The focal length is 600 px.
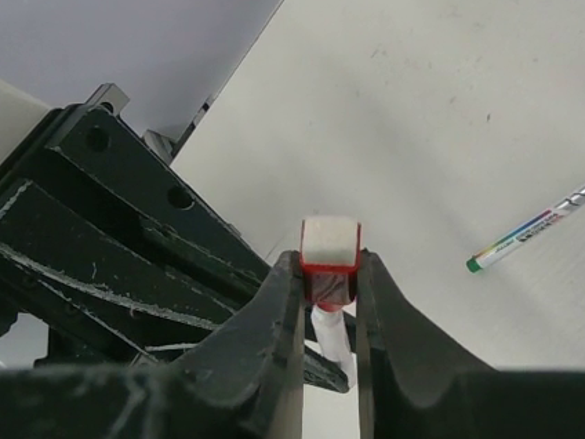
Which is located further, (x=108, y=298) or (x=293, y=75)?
(x=293, y=75)

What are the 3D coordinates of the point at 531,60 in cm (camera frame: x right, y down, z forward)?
(16.0, -10.6, 38.1)

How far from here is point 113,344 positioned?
22.2 centimetres

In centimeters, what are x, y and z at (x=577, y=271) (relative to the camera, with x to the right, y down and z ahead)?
(16.4, 3.0, 33.0)

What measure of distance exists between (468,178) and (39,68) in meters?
0.471

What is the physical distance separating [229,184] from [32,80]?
247mm

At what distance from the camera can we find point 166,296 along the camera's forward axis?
0.640ft

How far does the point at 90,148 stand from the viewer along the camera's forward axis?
0.644 feet

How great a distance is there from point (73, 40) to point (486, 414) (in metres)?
0.673

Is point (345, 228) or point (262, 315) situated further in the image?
point (345, 228)

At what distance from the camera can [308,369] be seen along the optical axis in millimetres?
193

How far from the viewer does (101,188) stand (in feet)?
0.657

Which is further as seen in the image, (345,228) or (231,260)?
(231,260)

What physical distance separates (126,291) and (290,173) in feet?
1.133

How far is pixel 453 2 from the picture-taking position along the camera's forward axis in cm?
43.9

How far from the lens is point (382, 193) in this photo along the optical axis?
44.7 cm

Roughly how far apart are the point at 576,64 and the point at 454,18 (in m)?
0.110

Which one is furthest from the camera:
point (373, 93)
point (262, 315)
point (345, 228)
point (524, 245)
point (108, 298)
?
point (373, 93)

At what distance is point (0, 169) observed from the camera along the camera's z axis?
0.202 metres

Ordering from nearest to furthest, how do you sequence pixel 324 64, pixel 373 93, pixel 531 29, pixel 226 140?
pixel 531 29 → pixel 373 93 → pixel 324 64 → pixel 226 140

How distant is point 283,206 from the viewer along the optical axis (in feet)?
1.723

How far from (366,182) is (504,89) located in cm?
12.6

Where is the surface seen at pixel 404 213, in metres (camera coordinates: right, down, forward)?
(0.082, -0.005, 0.427)
